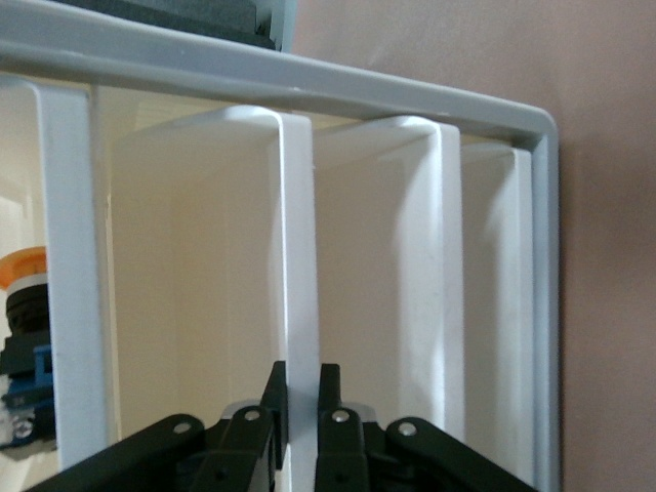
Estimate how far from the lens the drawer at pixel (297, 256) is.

5.3 inches

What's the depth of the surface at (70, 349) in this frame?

4.4 inches

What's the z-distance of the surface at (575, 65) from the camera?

8.1 inches

